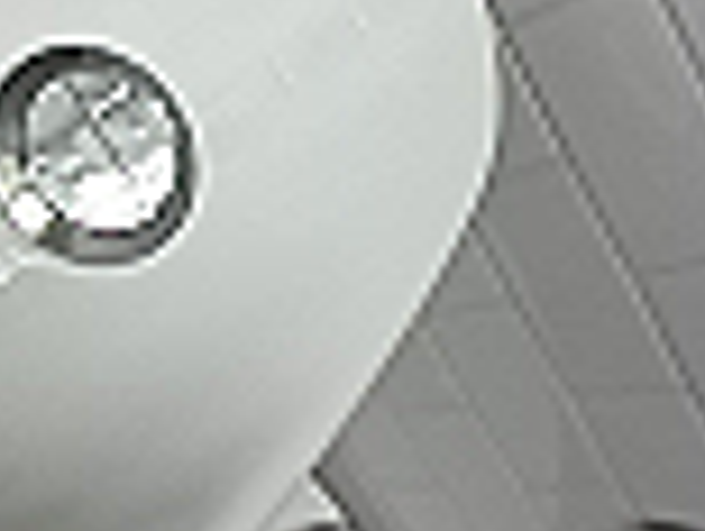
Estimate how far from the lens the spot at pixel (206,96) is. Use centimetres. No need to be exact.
I'd say 25 cm.
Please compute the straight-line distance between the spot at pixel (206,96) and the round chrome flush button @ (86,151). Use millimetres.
Just about 44 mm.
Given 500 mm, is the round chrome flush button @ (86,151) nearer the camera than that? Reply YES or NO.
YES
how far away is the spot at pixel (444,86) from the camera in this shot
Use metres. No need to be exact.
Approximately 0.33 m.
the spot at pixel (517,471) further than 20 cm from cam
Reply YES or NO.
YES
